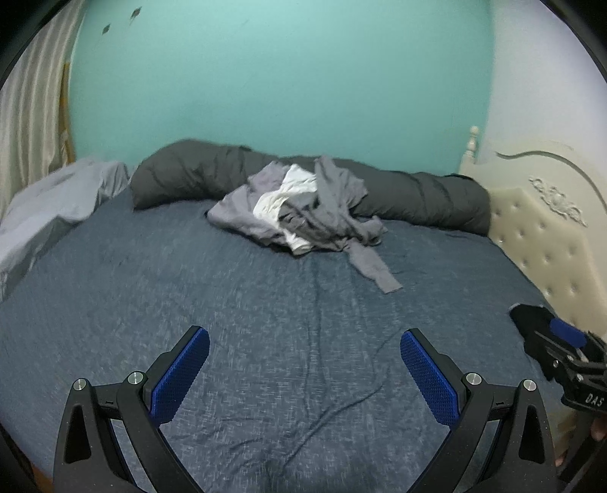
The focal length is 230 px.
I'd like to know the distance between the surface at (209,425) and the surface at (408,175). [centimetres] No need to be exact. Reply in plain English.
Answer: A straight line from the surface at (209,425) to the surface at (408,175) would be 121 cm long.
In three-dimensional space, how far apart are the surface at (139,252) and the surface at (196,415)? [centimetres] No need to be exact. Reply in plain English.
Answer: The distance of the surface at (139,252) from the surface at (196,415) is about 52 cm.
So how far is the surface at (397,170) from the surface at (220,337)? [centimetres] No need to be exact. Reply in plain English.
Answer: The surface at (220,337) lies at a distance from the surface at (397,170) of about 122 cm.
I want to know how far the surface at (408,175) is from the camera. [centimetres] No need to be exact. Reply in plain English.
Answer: The camera sees the surface at (408,175) at a depth of 103 cm.
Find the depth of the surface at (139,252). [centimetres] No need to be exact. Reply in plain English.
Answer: From the lens, the surface at (139,252) is about 58 cm away.
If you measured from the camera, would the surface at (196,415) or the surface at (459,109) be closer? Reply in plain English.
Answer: Between the surface at (196,415) and the surface at (459,109), the one more in the foreground is the surface at (196,415).
